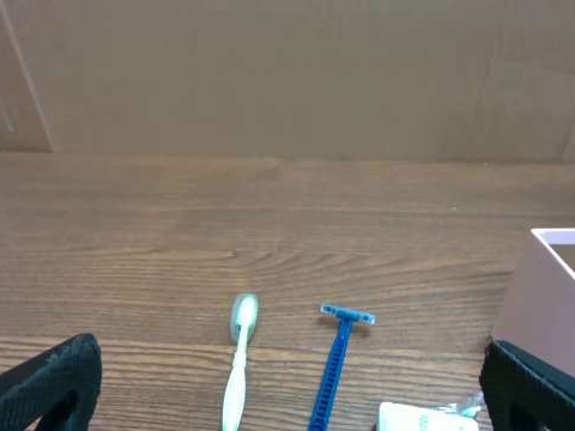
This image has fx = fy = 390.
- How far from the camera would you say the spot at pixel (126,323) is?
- 32.3 cm
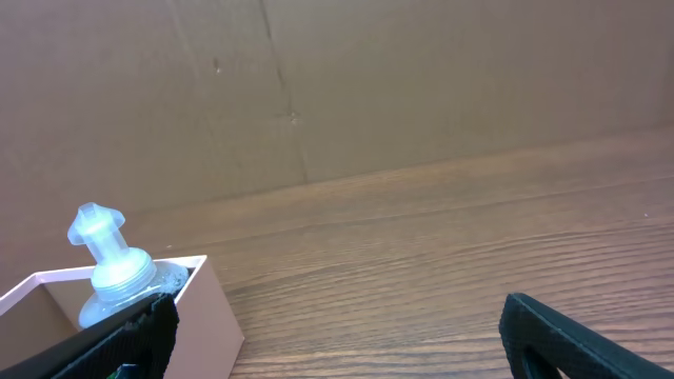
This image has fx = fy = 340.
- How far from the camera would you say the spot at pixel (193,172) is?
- 64.3 cm
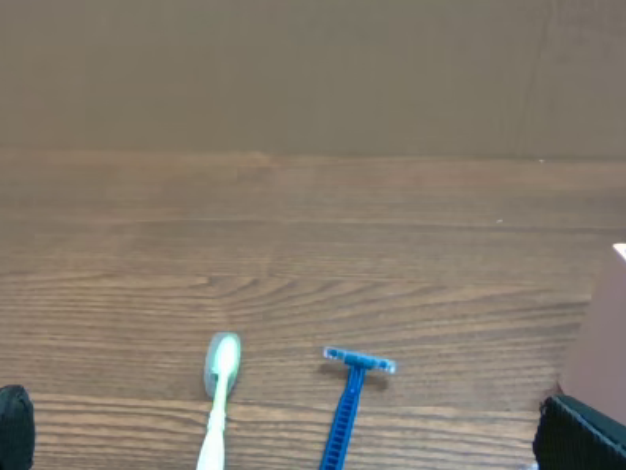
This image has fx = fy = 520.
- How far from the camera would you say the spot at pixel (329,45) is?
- 54.7 cm
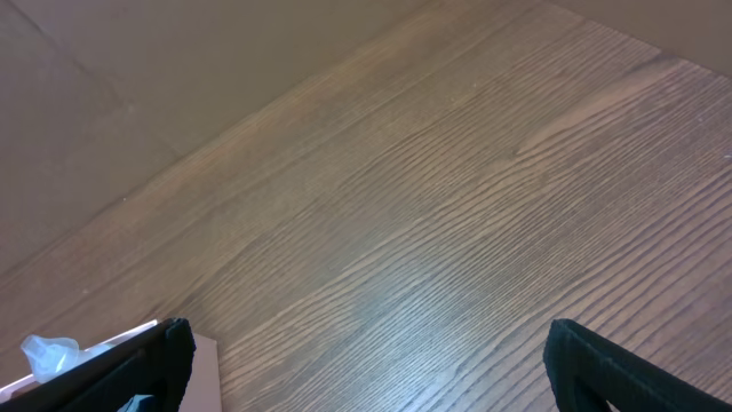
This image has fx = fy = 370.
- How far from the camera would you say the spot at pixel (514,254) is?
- 41.5 cm
